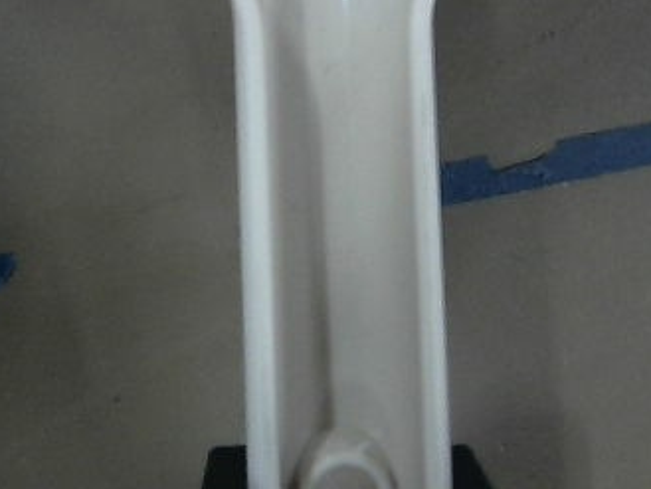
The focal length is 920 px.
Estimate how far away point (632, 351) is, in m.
0.221
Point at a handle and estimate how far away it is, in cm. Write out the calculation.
Position in the image: (335, 0)
Opposite edges: (245, 287), (441, 285)
Span in the image = √((441 − 245)² + (287 − 285)²) = 196 px
True span ≈ 3.1 cm
Distance from the camera = focal length × true span ÷ span in the image = 920 × 3.1 ÷ 196 = 14.6 cm
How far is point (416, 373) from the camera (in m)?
0.146
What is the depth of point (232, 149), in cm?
20.7
